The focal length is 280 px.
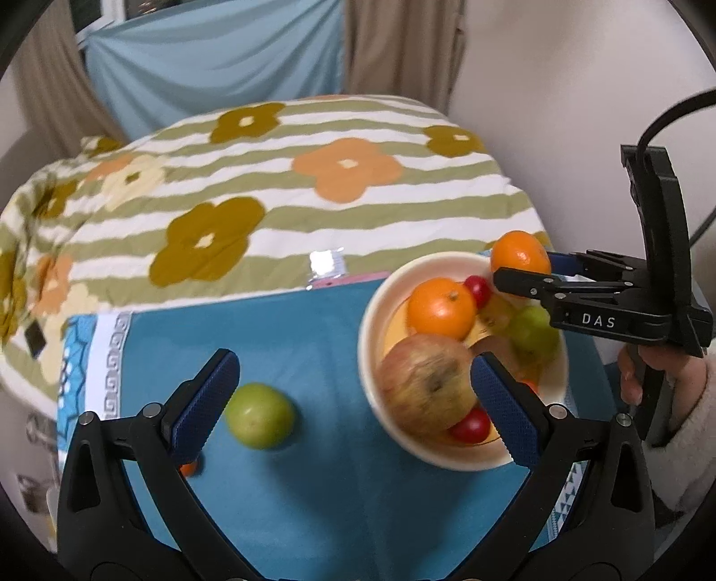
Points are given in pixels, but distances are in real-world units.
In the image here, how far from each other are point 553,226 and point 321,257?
77.0 cm

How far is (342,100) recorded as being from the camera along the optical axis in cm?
89.4

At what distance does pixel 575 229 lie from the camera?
65.2 cm

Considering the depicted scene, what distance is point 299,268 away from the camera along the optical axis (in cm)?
49.9

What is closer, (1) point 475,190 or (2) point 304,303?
(2) point 304,303

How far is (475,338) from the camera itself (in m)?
0.24

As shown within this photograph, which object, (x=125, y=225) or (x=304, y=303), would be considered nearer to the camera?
(x=304, y=303)

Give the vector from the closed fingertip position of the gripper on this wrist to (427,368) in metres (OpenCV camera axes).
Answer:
(0.044, 0.022, 0.026)

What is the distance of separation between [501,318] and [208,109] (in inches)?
58.20

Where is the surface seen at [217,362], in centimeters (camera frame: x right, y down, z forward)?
(-5.1, 3.3, 9.0)

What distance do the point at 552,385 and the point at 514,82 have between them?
40.14 inches

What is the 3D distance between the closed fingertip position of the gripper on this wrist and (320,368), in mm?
108

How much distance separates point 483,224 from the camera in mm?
582

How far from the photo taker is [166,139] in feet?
2.52

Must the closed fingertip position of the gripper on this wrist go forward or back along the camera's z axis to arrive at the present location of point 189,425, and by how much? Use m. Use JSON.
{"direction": "back", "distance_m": 0.069}

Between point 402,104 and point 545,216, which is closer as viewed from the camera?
point 545,216

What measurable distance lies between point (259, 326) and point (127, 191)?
0.79 meters

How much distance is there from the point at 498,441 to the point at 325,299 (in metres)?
0.21

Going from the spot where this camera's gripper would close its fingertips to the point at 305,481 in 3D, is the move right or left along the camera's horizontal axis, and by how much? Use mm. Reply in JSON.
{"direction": "left", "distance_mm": 39}

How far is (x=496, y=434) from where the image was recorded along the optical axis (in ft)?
0.60

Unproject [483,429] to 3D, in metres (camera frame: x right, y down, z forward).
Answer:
(0.097, 0.118, 0.167)

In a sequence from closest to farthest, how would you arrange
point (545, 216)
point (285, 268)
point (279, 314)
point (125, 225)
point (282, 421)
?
point (282, 421) < point (279, 314) < point (285, 268) < point (125, 225) < point (545, 216)

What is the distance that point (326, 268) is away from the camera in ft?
1.65

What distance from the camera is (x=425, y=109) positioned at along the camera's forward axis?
3.222 ft

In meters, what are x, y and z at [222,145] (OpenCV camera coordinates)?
(-0.437, -0.422, 0.755)

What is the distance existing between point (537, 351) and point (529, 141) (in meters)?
0.89

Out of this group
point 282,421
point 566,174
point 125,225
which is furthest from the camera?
point 566,174
